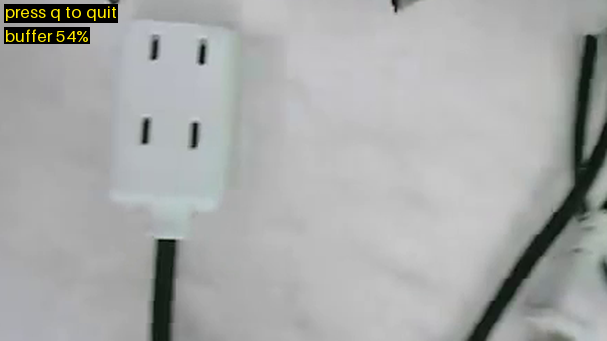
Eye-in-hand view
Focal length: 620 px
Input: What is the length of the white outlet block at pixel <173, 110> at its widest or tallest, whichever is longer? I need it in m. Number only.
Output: 0.061
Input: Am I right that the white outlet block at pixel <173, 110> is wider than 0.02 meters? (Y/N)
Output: Y
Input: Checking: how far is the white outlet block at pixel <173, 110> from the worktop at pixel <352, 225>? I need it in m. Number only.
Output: 0.061
